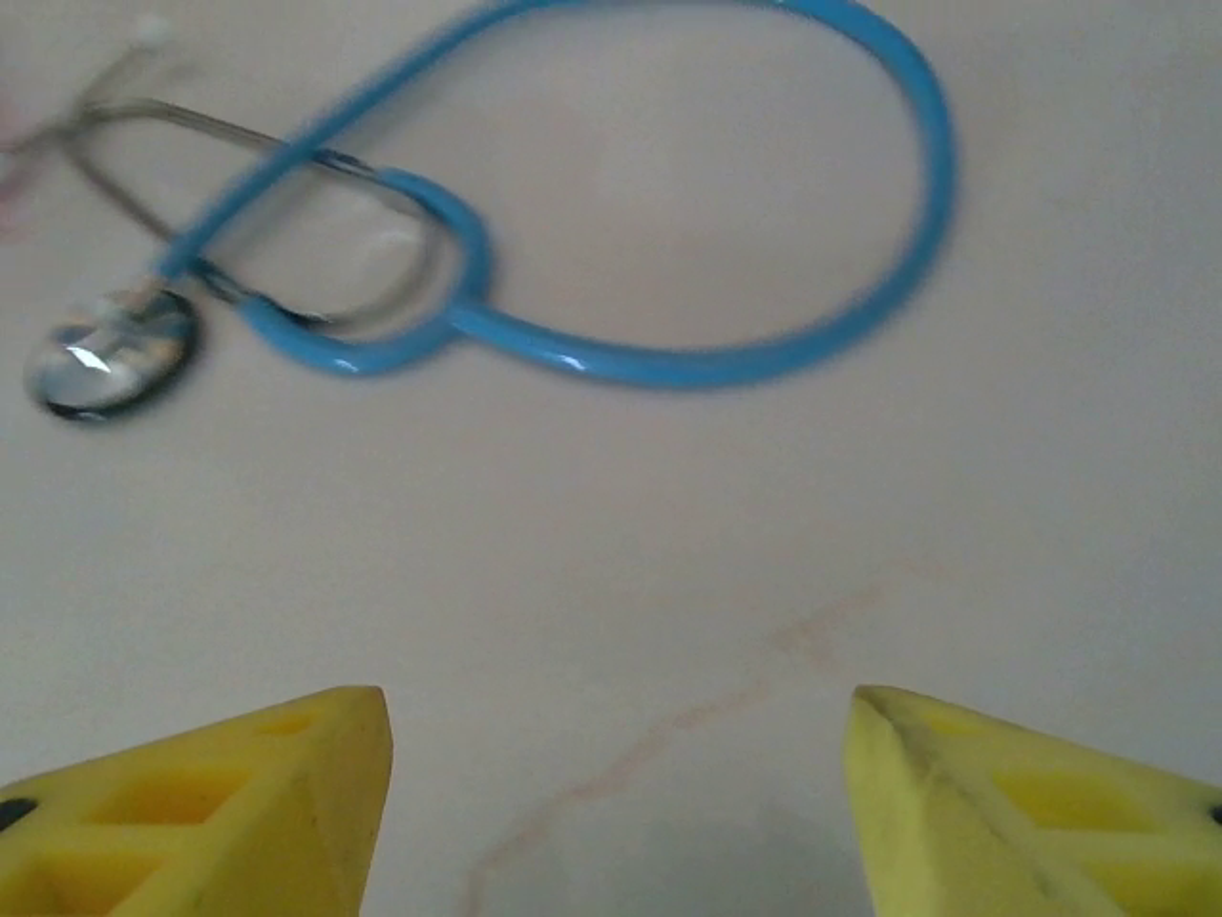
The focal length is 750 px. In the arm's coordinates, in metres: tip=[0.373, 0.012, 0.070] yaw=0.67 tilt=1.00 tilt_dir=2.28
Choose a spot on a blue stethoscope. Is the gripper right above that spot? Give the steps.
Blue stethoscope: pixel (669, 363)
Spot straight below the gripper: (636, 785)
Error right in the image ≈ 0.009 m
Error up in the image ≈ 0.094 m
Image right, in the arm's axes = (cos(yaw), sin(yaw)) = (cos(0.67), sin(0.67)) = (0.784, 0.621)
Image up, in the arm's axes = (-sin(yaw), cos(yaw)) = (-0.621, 0.784)
Move = error right × image right + error up × image up = 0.009 × (0.784, 0.621) + 0.094 × (-0.621, 0.784) = (-0.051, 0.079) m
Target = tip + move = (0.373, 0.012) + (-0.051, 0.079) = (0.322, 0.091) m
Length of the move = √((-0.051)² + 0.079²) = 0.094 m
Lined up (within 0.02 m)? 0.094 ≥ 0.02, so no
